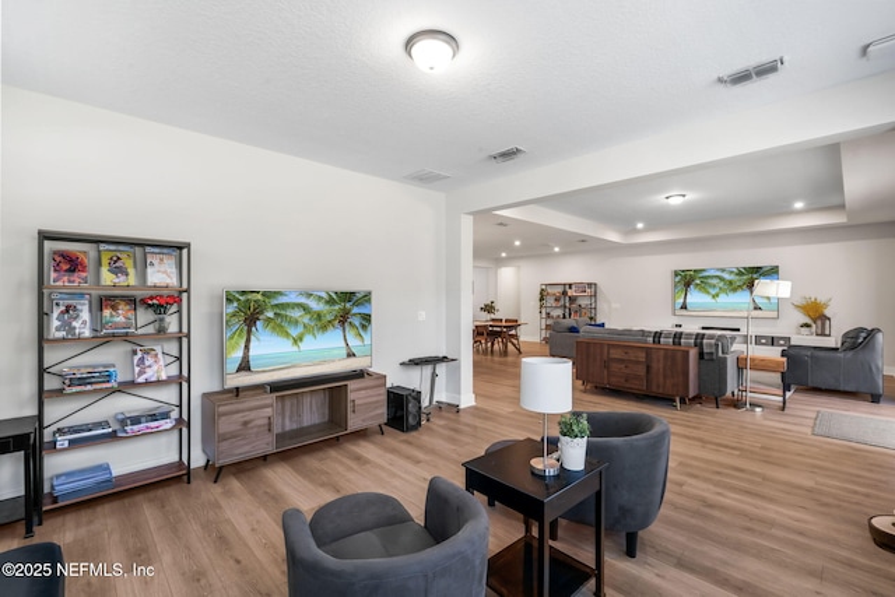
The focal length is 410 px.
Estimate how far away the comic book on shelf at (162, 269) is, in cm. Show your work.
Opposite edges: (162, 247), (162, 287)
Real size ~ 29.5 cm
Size in pixels = 287 - 247 = 40 px
Depth = focal length * real size / size in pixels = 410 * 29.5 / 40 = 302.4 cm
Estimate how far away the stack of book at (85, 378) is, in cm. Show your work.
Opposite edges: (61, 381), (118, 373)
Real size ~ 38.3 cm
Size in pixels = sqrt((118 - 61)**2 + (381 - 373)**2) = 58 px
Depth = focal length * real size / size in pixels = 410 * 38.3 / 58 = 270.7 cm
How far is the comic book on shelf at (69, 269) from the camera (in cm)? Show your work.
Opposite edges: (49, 267), (88, 267)
Real size ~ 26.0 cm
Size in pixels = 88 - 49 = 39 px
Depth = focal length * real size / size in pixels = 410 * 26.0 / 39 = 273.3 cm
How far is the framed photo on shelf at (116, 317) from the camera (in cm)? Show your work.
Opposite edges: (118, 295), (118, 334)
Real size ~ 26.9 cm
Size in pixels = 334 - 295 = 39 px
Depth = focal length * real size / size in pixels = 410 * 26.9 / 39 = 282.8 cm
